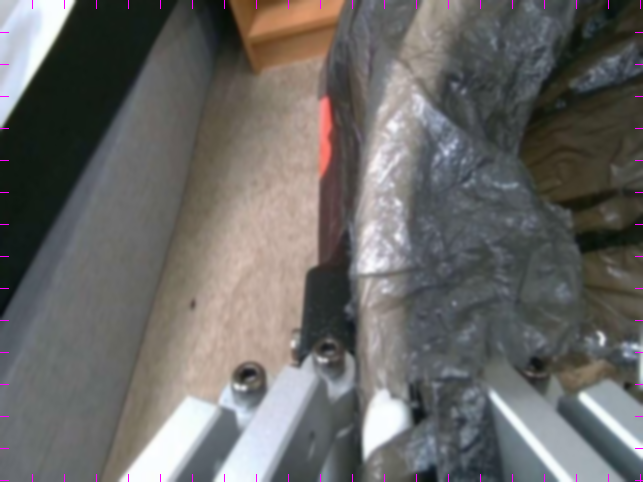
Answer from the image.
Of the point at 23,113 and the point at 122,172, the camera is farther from the point at 122,172.
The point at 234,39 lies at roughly 98.7 centimeters from the camera.
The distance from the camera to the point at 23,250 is 46.4 centimeters.
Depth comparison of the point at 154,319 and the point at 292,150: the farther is the point at 292,150.
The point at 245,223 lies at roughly 69.1 centimeters from the camera.
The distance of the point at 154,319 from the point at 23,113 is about 28.4 centimeters.
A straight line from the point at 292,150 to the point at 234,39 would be 37.2 centimeters long.
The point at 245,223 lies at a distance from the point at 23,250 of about 30.5 centimeters.
